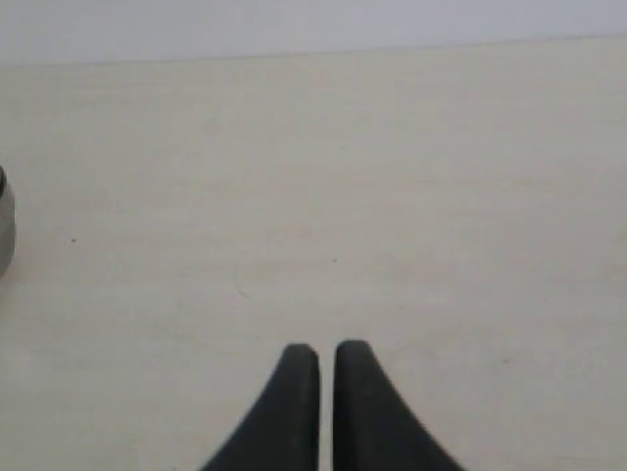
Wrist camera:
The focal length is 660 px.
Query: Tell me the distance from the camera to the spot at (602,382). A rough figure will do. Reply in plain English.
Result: I'd estimate 13 inches.
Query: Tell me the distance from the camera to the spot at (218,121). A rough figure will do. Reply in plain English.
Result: I'd estimate 22 inches.
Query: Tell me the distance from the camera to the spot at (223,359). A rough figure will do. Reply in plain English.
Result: I'd estimate 14 inches.
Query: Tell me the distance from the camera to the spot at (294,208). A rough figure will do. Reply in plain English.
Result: I'd estimate 18 inches.
